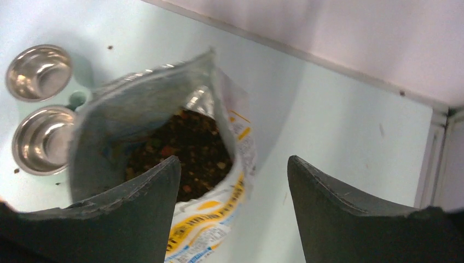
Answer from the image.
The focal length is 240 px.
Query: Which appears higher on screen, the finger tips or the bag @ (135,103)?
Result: the bag @ (135,103)
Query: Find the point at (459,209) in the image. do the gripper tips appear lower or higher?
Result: higher
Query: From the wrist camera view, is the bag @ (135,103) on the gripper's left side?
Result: yep
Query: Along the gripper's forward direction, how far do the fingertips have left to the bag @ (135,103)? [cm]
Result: about 9.2 cm
